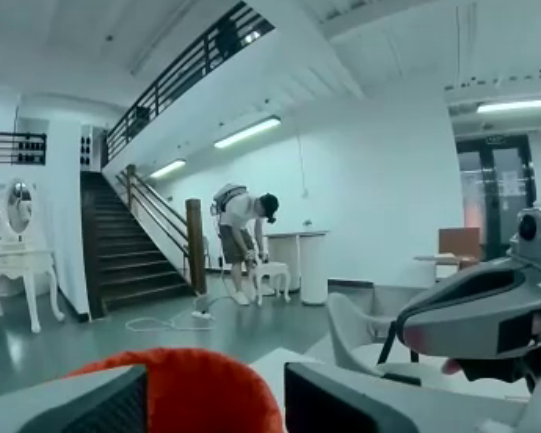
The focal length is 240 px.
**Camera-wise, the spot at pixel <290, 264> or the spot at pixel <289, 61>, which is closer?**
spot at pixel <289, 61>

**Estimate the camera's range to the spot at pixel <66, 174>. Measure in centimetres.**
188

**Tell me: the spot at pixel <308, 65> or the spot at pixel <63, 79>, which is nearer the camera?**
spot at pixel <308, 65>

